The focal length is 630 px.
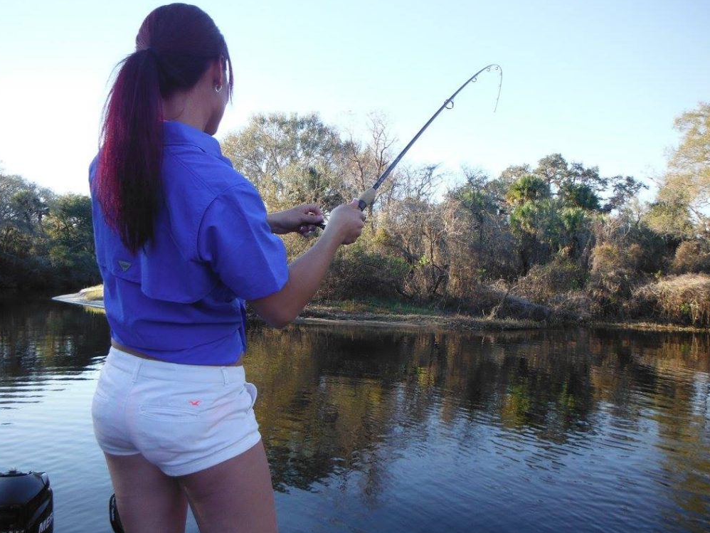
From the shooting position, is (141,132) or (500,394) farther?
(500,394)

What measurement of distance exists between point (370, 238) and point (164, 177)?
25222 millimetres

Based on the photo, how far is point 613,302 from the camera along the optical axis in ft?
81.3

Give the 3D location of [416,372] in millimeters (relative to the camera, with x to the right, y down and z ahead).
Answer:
(1211, 2086, 12325)

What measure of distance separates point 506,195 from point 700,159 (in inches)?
434

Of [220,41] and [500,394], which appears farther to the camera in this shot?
[500,394]

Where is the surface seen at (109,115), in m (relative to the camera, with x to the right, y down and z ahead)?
(-0.53, -0.33, 1.35)

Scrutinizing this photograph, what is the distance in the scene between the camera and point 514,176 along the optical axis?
165ft

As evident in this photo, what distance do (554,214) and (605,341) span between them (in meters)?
10.4

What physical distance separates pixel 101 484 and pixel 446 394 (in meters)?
6.12

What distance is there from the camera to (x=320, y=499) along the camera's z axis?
18.5 feet

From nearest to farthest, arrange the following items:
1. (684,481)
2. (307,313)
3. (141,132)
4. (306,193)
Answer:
(141,132)
(684,481)
(307,313)
(306,193)

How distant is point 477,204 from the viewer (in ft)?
99.9

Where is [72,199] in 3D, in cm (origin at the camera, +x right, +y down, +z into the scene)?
(-1913, -454, 4244)

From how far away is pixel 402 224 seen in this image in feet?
84.5

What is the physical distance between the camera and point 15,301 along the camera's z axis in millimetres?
27439

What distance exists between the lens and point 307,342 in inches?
637

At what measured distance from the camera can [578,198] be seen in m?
34.9

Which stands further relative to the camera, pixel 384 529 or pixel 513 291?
pixel 513 291

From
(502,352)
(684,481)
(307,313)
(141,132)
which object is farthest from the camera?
(307,313)

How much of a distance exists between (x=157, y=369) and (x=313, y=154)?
137ft

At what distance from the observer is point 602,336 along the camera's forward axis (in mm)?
20279

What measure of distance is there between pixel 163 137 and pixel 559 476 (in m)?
6.29
